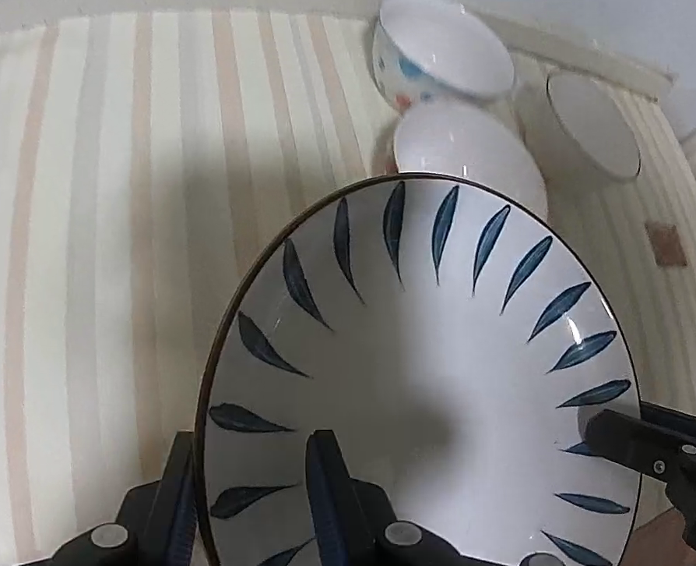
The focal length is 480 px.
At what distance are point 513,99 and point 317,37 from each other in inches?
7.91

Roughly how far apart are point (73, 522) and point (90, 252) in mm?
164

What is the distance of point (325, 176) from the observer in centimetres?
32.8

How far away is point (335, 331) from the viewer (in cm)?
16.0

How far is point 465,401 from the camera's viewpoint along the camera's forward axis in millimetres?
178

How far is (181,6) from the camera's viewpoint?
34.6cm

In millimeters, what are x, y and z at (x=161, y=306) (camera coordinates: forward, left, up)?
(264, 109, -13)

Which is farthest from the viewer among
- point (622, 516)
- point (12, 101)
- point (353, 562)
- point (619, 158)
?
point (619, 158)

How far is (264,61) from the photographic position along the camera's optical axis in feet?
1.147

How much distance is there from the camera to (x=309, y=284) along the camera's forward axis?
153 millimetres

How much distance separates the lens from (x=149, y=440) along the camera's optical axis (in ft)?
0.777

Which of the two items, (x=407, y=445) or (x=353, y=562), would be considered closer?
(x=353, y=562)

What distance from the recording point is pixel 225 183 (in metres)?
0.303

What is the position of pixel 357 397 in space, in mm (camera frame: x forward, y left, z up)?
(159, -4, -39)

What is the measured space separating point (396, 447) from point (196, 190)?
213mm

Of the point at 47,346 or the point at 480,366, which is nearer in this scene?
the point at 480,366

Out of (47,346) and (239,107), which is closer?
(47,346)

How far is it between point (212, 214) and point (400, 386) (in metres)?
0.181

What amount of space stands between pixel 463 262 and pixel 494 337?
0.033 meters

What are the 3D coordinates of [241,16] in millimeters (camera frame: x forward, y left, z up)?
(363, 81, 235)

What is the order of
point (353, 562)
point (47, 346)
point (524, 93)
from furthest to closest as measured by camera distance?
point (524, 93)
point (47, 346)
point (353, 562)

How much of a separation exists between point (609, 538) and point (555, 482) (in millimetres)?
35

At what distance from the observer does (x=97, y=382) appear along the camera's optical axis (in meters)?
0.237
